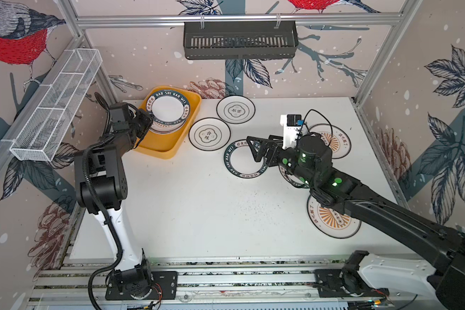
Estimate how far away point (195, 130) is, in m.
1.10
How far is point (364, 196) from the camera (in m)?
0.53
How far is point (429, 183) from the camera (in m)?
0.83
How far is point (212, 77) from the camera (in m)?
1.18
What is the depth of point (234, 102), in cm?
121.6
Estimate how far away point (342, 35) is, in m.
1.02
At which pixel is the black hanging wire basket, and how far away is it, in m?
(279, 40), 0.954 m
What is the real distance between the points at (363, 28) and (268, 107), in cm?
49.0
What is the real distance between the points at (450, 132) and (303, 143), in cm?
51.2
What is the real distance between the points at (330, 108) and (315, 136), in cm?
67.9
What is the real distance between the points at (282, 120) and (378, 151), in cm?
67.9
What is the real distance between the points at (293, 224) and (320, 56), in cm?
68.9
